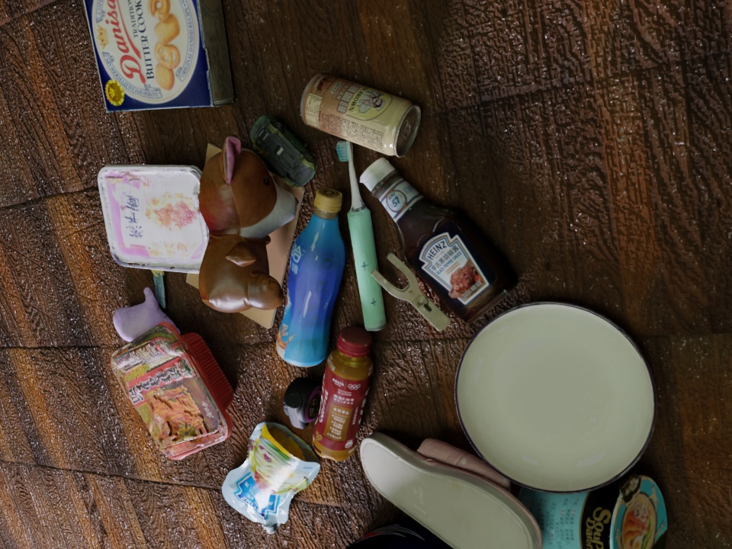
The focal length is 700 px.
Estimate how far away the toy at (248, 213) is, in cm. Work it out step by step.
Opposite edges: (234, 136), (234, 313)
Actual size ≈ 20.4 cm
Size in pixels = 313 − 136 = 177 px
Distance from the camera = focal length × actual size ÷ size in pixels = 700 × 20.4 ÷ 177 = 80.7 cm
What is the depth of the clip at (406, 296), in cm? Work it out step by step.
Opposite edges: (376, 270), (441, 331)
Actual size ≈ 10.0 cm
Size in pixels = √((441 − 376)² + (331 − 270)²) = 89 px
Distance from the camera = focal length × actual size ÷ size in pixels = 700 × 10.0 ÷ 89 = 78.7 cm
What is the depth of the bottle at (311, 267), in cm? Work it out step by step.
Opposite edges: (331, 189), (296, 366)
Actual size ≈ 21.2 cm
Size in pixels = √((331 − 296)² + (366 − 189)²) = 180 px
Distance from the camera = focal length × actual size ÷ size in pixels = 700 × 21.2 ÷ 180 = 82.4 cm
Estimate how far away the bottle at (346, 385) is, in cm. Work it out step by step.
Opposite edges: (357, 326), (331, 459)
Actual size ≈ 16.8 cm
Size in pixels = √((357 − 331)² + (459 − 326)²) = 136 px
Distance from the camera = focal length × actual size ÷ size in pixels = 700 × 16.8 ÷ 136 = 86.5 cm
